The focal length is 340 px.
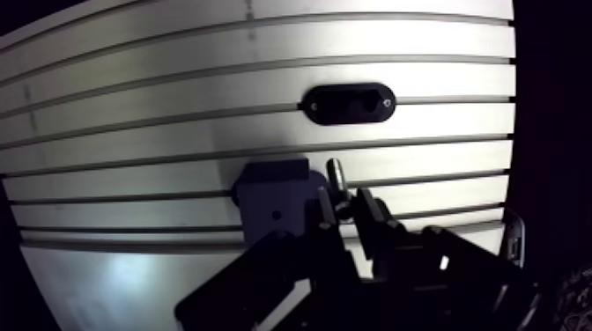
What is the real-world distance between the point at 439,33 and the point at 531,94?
227mm

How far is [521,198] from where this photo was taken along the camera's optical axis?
0.468 meters

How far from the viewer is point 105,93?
15.08 inches

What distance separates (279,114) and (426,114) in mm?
174

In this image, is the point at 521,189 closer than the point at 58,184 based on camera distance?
No

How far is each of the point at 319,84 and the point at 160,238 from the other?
0.296 meters

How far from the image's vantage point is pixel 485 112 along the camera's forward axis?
0.365 metres

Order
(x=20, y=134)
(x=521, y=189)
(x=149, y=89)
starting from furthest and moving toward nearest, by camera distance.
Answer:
(x=521, y=189) → (x=20, y=134) → (x=149, y=89)

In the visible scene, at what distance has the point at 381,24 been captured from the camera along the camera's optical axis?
13.42 inches

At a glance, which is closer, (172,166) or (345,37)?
(345,37)

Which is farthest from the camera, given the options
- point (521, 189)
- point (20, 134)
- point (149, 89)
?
point (521, 189)

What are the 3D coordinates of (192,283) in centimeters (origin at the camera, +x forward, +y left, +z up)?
(45.8, 13.1, -16.6)

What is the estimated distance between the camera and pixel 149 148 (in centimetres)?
40.1

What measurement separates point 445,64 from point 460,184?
156 mm

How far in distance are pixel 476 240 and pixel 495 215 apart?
0.047 metres

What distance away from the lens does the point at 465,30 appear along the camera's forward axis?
1.098ft

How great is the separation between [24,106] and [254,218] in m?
0.391

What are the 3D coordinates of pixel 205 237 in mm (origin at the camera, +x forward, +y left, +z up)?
(441, 104, -92)

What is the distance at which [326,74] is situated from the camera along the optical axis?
1.194ft

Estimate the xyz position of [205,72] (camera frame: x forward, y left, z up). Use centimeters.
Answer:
(37.4, 9.0, 11.2)

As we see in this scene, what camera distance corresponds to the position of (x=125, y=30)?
1.158 feet

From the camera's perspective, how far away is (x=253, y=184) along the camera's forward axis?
0.337m

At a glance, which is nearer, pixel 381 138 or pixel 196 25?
pixel 196 25
